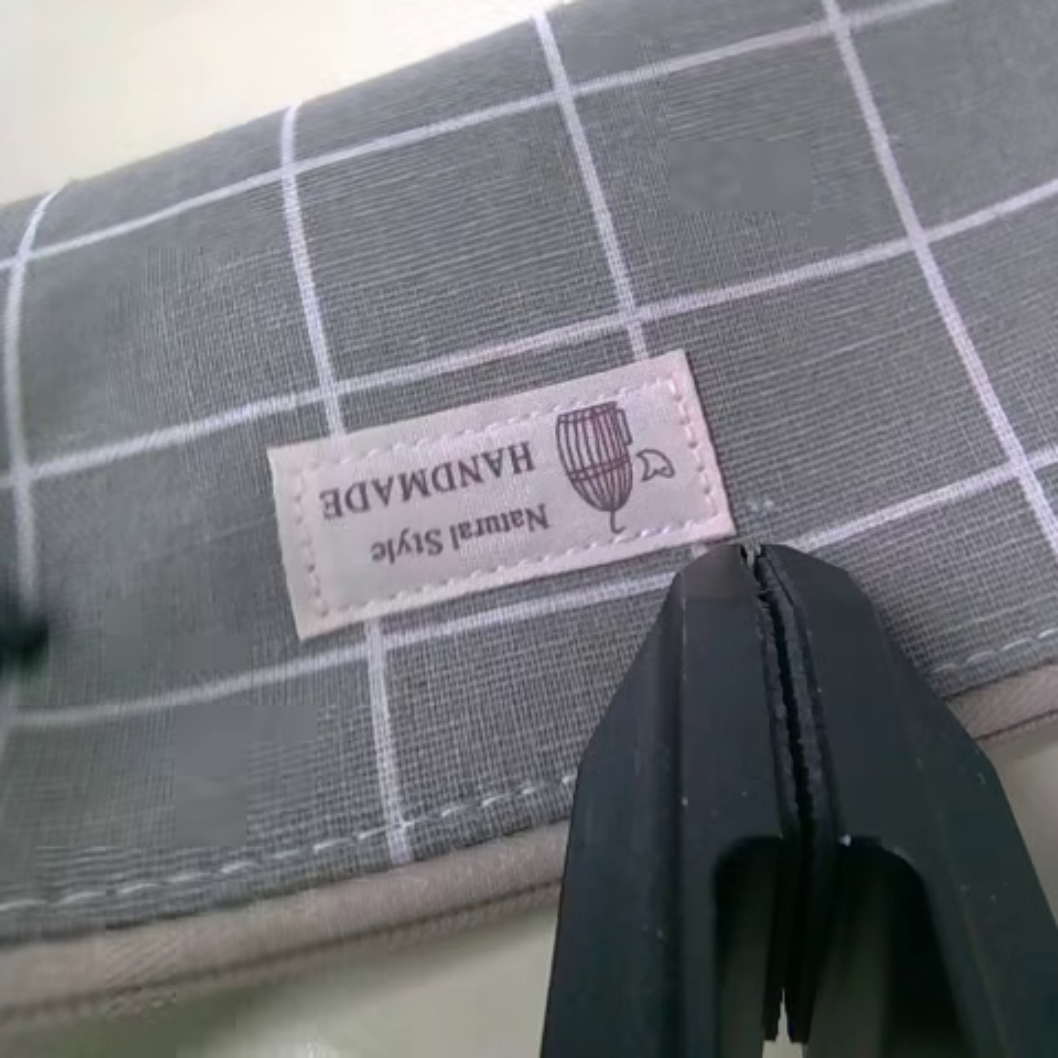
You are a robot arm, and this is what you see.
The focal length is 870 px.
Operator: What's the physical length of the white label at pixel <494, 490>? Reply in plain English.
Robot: The maximum extent of the white label at pixel <494, 490> is roughly 5 cm.
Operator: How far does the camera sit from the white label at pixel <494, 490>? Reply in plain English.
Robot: From the look of it, the white label at pixel <494, 490> is 10 cm from the camera.
